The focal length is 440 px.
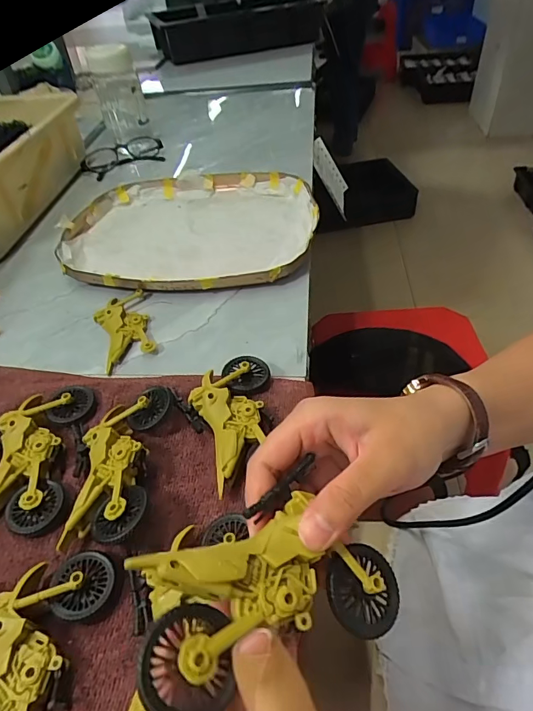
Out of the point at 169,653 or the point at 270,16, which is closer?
the point at 169,653

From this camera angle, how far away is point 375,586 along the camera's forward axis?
194 millimetres

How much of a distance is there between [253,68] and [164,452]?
3.173ft

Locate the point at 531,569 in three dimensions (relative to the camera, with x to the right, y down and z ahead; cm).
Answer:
(19.6, 15.8, 32.5)

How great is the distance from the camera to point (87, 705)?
0.720 feet

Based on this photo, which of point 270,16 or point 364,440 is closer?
point 364,440

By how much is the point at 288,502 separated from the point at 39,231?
0.513 metres

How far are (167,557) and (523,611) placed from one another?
10.86 inches

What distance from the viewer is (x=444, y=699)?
0.331 meters

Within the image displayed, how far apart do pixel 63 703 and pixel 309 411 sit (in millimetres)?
191

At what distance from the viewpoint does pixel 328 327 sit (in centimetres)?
84.5

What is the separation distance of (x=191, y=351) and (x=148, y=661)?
271 millimetres

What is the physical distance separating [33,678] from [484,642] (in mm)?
295

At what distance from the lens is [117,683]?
224 mm

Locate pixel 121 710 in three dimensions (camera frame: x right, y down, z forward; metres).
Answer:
(-0.072, 0.175, 0.217)

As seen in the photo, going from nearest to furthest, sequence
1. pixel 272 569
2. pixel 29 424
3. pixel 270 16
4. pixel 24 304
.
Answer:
pixel 272 569 < pixel 29 424 < pixel 24 304 < pixel 270 16

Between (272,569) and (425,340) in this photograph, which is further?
(425,340)

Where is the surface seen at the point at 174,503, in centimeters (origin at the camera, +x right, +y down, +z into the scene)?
(-6.1, 9.8, 29.1)

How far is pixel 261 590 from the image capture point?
178mm

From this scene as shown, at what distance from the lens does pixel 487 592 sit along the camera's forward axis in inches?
13.38

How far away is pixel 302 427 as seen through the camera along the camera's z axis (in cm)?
22.0

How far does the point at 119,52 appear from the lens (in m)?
0.601

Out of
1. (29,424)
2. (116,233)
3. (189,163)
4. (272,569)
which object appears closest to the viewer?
(272,569)
